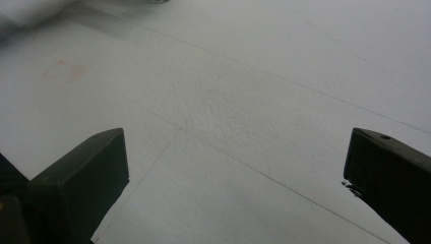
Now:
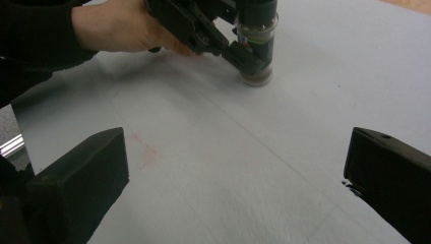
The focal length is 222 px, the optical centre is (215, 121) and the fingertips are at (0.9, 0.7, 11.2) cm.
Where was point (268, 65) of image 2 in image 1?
out of view
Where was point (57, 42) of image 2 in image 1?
out of view
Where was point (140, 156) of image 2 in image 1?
[68, 73]
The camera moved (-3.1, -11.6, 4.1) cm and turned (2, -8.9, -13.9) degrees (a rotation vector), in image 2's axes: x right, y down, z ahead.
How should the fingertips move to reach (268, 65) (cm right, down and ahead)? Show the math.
Match in image 1: out of view, so can't triangulate
Estimated depth ≈ 24.8 cm
Right of the camera = (x - centre x) · depth / focal length = (268 - 215) · 24.8 / 222 = 5.9 cm
Down from the camera = (y - centre y) · depth / focal length = (65 - 121) · 24.8 / 222 = -6.3 cm
Offset = (right, down, depth) - fingertips = (5.9, -6.3, 24.8) - (0.9, 0.7, 11.2) = (5.0, -7.0, 13.6) cm
Between the fingers? no
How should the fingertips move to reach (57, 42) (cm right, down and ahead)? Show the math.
Match in image 1: out of view, so can't triangulate
Estimated depth ≈ 24.0 cm
Right of the camera ≈ -17.3 cm
Down from the camera ≈ -8.7 cm
Offset = (right, down, depth) - fingertips = (-17.3, -8.7, 24.0) - (0.9, 0.7, 11.2) = (-18.2, -9.4, 12.8) cm
Between the fingers? no
